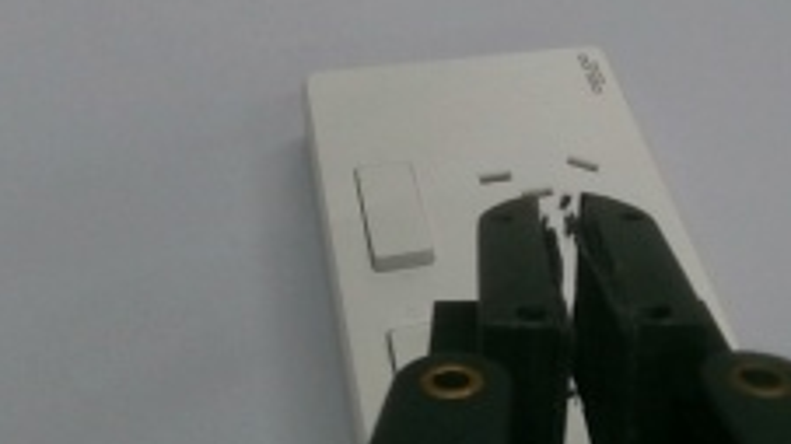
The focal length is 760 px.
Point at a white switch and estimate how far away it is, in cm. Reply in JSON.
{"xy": [390, 215], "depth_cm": 17.6}
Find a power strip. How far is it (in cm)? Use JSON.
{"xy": [474, 148], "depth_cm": 19.2}
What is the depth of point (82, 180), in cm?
20.2
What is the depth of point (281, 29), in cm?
24.2
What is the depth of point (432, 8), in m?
0.256
